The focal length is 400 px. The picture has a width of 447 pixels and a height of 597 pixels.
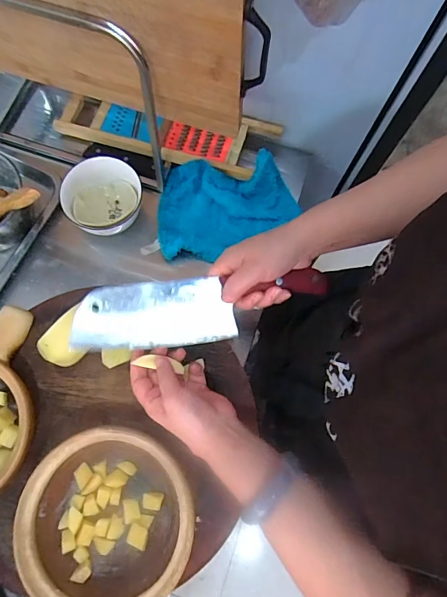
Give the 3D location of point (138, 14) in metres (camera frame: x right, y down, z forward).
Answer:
(-0.078, -0.257, 0.359)

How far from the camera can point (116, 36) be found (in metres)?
0.393

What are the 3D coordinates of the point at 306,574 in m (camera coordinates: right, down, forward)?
(0.067, 0.225, 0.325)

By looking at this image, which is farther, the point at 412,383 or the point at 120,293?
the point at 120,293

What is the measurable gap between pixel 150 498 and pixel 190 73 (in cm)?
46.4

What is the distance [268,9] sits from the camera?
0.461 metres

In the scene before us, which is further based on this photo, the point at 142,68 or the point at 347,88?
the point at 347,88

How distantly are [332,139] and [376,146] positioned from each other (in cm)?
6.7

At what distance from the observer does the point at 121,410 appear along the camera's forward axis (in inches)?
19.02

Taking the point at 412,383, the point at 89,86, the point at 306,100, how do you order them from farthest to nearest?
1. the point at 306,100
2. the point at 89,86
3. the point at 412,383

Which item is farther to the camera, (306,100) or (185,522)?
(306,100)

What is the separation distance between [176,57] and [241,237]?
9.99 inches

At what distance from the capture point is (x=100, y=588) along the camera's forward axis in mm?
401

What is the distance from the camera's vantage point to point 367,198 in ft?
1.297

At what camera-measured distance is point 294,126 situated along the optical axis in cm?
62.8

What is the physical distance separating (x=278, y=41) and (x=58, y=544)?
639 millimetres

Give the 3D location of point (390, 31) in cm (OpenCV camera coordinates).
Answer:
(19.1, -30.8, 47.4)

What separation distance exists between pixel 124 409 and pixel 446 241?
0.388 m

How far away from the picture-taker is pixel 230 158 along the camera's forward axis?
605 millimetres

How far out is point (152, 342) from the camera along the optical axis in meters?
0.427

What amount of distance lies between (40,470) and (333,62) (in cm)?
59.8

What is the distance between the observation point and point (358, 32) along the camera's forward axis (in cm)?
48.0

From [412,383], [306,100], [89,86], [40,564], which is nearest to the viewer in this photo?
[412,383]
